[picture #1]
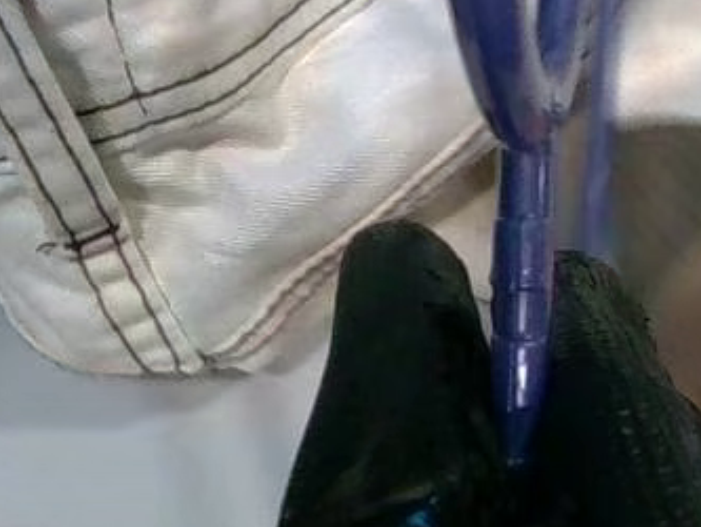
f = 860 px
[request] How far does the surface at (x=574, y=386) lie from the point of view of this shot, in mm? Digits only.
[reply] 68
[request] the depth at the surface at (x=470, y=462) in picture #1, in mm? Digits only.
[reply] 61
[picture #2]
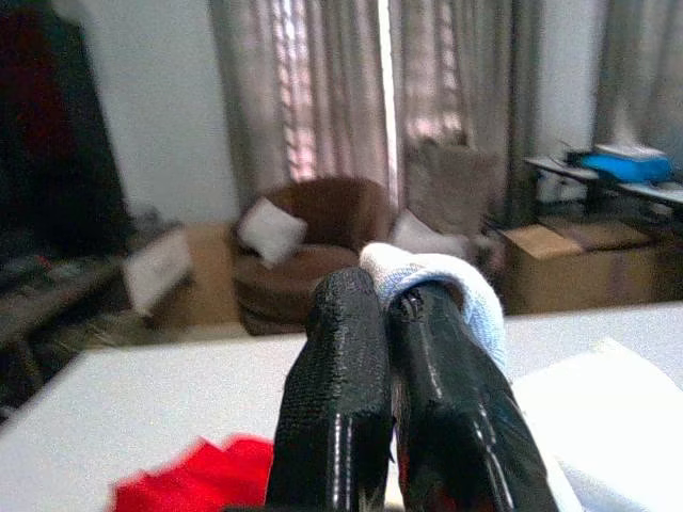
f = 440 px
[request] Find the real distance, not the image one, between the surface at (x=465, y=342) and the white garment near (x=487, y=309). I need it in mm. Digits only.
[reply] 19
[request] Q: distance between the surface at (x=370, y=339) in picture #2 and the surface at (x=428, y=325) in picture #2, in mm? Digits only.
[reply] 10
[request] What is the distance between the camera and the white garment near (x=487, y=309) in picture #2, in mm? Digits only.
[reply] 84
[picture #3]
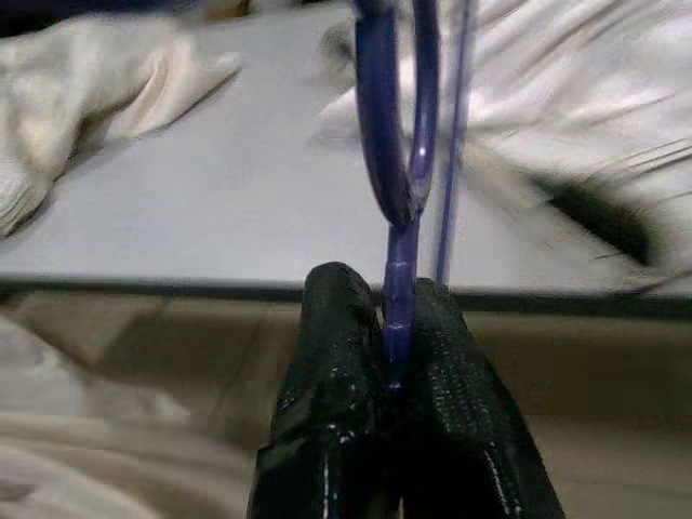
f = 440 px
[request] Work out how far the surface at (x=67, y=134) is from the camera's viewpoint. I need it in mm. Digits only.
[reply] 384
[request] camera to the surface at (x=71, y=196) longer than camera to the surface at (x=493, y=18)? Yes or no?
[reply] Yes.
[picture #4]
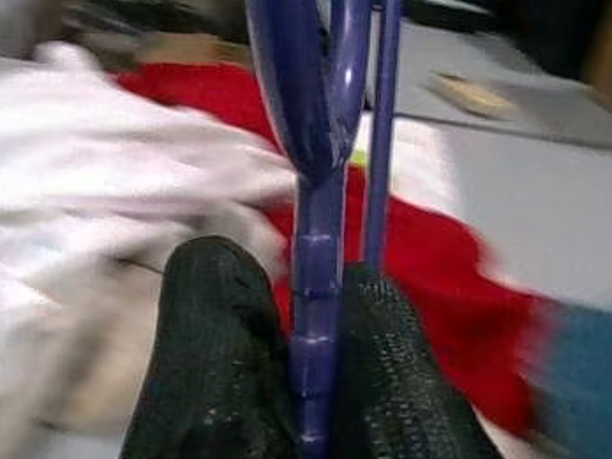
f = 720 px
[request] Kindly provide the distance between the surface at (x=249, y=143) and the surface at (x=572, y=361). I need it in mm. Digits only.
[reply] 219
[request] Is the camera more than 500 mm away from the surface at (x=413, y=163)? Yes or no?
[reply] Yes.
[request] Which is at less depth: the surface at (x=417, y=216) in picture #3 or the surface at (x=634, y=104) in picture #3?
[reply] surface at (x=417, y=216) in picture #3
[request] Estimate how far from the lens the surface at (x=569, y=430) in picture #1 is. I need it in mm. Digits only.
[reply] 66
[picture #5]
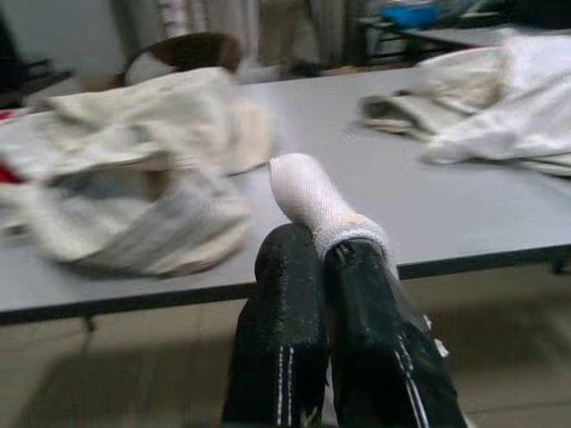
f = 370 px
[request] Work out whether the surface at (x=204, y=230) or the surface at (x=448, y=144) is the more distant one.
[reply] surface at (x=448, y=144)
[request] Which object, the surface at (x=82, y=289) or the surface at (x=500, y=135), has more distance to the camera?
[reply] surface at (x=500, y=135)
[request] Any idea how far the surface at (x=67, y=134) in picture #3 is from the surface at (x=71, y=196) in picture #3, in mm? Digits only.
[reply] 87
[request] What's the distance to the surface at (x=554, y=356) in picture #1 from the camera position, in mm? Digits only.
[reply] 71
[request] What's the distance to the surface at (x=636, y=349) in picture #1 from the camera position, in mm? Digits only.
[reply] 71
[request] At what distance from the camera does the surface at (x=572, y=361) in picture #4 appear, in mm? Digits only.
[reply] 313
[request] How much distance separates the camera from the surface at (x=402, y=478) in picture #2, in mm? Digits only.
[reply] 66
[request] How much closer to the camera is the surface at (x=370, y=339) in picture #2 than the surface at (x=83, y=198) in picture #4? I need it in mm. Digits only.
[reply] 250
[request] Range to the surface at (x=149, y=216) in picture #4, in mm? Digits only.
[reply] 344
